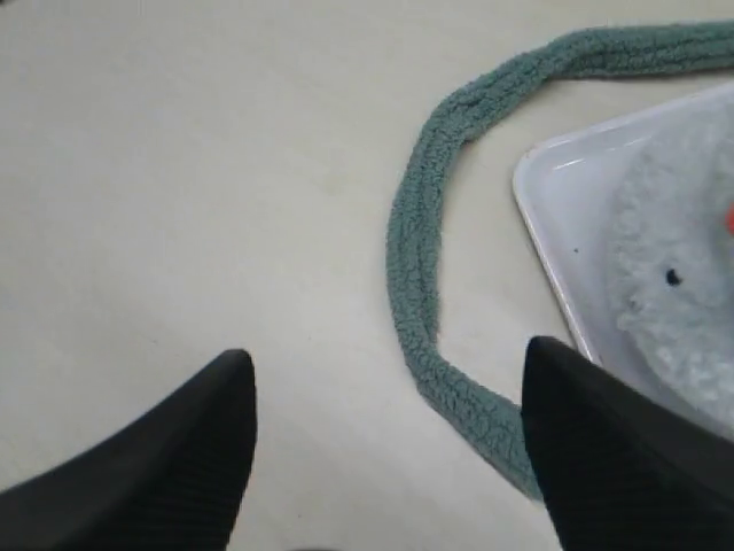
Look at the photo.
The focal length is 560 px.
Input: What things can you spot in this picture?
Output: A fuzzy teal strip, a white tray, a fluffy white object and black gripper fingers
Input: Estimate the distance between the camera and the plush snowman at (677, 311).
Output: 0.227 m
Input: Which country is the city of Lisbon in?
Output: Portugal
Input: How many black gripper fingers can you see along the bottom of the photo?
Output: Two
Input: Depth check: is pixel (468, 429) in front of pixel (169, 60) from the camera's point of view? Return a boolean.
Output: True
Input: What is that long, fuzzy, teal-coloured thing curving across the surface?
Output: It looks like a bent strip of soft, fuzzy teal fabric.
